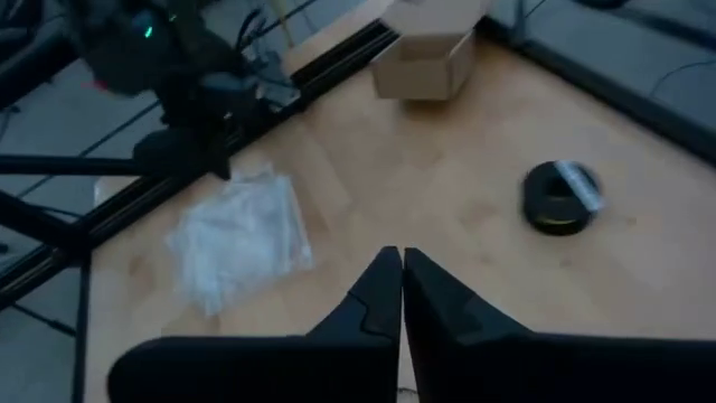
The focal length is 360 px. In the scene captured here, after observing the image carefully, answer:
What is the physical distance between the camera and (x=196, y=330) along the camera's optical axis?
1.449ft

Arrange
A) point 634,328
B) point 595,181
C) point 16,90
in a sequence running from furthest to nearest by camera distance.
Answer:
1. point 16,90
2. point 595,181
3. point 634,328

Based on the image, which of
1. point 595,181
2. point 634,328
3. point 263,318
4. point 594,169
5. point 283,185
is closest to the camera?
point 634,328

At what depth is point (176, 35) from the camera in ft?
1.242

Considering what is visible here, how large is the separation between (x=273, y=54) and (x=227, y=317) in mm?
489

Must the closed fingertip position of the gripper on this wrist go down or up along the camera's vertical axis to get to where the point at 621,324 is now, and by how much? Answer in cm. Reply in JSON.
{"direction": "down", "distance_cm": 8.2}

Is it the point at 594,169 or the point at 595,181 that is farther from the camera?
the point at 594,169

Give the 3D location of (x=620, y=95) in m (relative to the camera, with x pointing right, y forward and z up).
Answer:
(0.284, 0.393, 0.117)

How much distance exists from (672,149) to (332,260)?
0.370 meters

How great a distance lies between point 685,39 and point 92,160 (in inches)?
69.28

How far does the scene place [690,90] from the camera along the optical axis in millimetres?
1144

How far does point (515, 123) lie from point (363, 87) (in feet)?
0.811

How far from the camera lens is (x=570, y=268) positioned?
33.2 cm

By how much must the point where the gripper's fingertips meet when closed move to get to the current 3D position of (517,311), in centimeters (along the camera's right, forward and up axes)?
(13.2, 22.0, -8.1)

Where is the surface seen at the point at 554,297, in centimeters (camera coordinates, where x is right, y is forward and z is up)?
(17.4, 32.5, -8.5)

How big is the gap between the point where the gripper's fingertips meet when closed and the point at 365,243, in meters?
0.316

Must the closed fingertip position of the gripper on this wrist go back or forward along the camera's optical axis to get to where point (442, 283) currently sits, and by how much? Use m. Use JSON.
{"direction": "back", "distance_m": 0.030}

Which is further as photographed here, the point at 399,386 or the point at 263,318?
the point at 263,318

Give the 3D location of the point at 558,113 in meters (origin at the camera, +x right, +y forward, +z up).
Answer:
(0.233, 0.425, 0.105)

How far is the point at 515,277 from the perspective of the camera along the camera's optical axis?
0.346 m

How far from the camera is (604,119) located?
0.400 meters

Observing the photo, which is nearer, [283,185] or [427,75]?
[427,75]

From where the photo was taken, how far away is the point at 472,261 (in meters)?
0.368

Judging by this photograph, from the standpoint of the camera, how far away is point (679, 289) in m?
0.295

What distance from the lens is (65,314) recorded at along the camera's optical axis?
1.789ft

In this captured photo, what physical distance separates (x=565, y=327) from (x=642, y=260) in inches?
3.60

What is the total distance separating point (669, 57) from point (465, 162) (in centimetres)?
131.3
